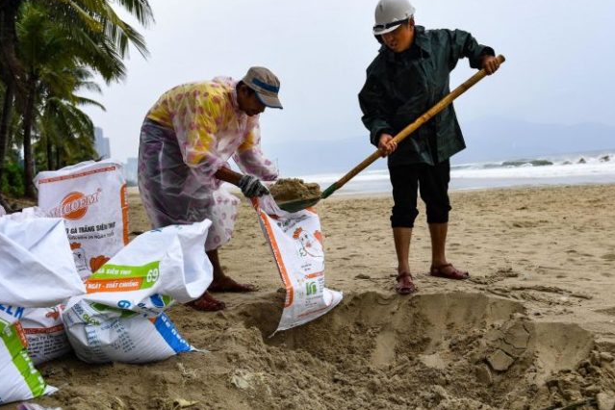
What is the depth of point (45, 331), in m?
1.84
